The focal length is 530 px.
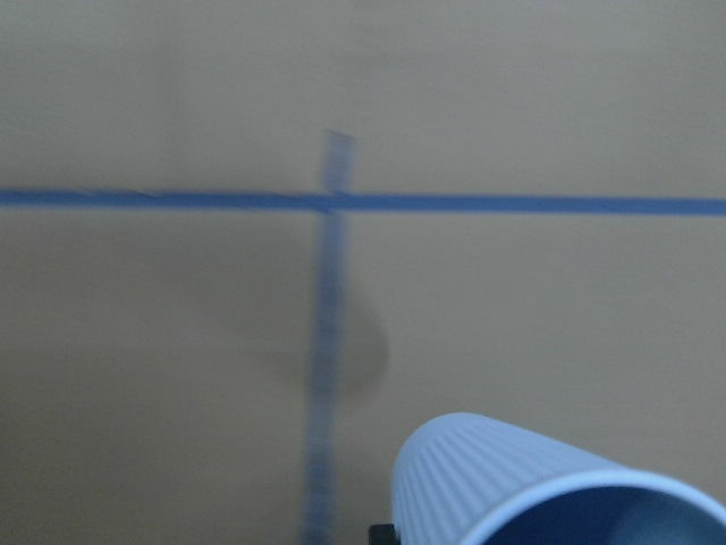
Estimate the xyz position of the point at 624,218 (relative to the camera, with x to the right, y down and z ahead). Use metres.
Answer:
(0.146, -0.032, 0.295)

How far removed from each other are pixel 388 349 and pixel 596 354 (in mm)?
117

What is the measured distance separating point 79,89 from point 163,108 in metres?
0.045

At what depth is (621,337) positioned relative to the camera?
0.974ft

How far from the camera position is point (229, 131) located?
0.284m

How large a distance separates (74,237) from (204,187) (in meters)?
0.074

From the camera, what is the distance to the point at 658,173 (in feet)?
0.971

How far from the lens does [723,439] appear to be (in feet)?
0.988

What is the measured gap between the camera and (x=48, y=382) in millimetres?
282

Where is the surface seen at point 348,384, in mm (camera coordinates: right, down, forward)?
(-8, 60, 289)

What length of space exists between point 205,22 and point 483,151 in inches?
6.52

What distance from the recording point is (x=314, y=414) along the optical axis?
0.288 m

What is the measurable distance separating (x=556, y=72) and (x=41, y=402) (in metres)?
0.333

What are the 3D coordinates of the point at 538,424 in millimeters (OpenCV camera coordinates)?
(98, 83, 295)

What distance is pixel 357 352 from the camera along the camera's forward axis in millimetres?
289

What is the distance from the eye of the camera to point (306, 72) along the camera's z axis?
0.937 feet

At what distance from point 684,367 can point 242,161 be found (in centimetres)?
27.3

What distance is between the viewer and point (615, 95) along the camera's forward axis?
0.294m
